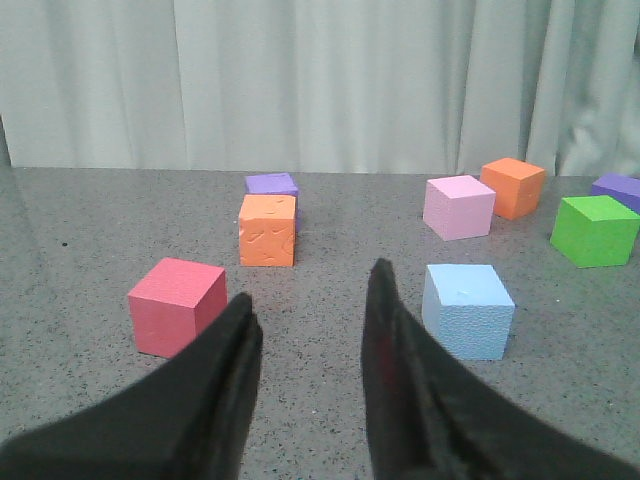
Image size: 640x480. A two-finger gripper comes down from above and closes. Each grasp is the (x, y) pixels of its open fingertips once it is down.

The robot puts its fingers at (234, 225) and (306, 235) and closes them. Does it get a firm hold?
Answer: Yes

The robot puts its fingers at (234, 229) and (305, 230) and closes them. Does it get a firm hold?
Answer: Yes

